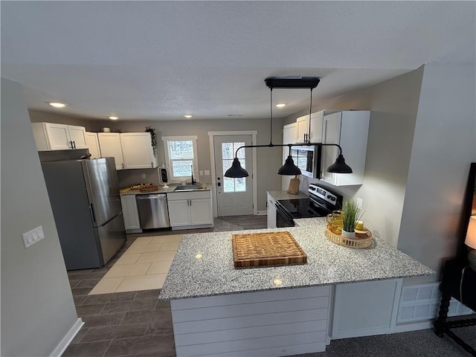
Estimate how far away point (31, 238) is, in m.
1.52
